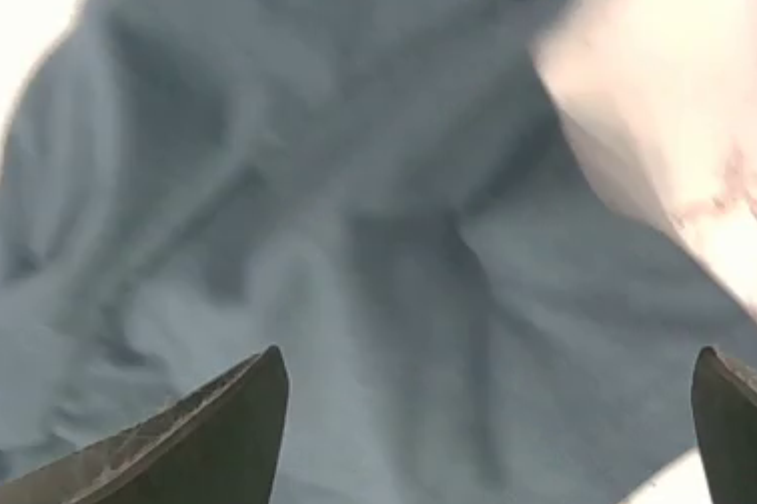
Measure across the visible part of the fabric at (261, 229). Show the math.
Actual size ~ 22.4 cm
Edge pixels: (24, 88), (659, 466)
Size in the image = sqrt((659 - 24)**2 + (466 - 88)**2) = 739 px
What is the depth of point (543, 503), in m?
0.24
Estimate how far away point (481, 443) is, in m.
0.22
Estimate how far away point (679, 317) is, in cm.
21.2
